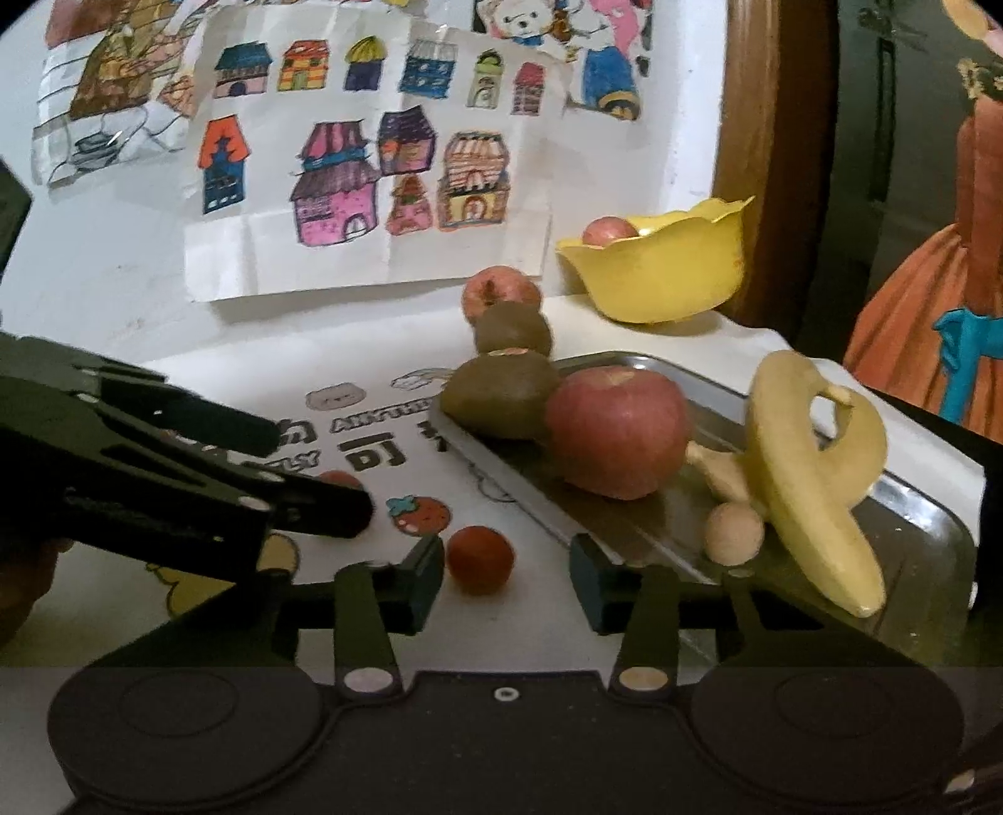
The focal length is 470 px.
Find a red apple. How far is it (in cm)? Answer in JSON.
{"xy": [493, 284], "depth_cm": 36.4}
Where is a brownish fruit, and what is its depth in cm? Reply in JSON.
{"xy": [478, 555], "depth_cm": 16.4}
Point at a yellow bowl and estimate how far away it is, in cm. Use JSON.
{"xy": [684, 264], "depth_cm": 37.2}
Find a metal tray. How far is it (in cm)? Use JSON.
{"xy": [670, 513], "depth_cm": 21.2}
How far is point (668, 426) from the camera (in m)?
0.19
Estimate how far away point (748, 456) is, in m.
0.20
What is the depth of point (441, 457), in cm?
24.3
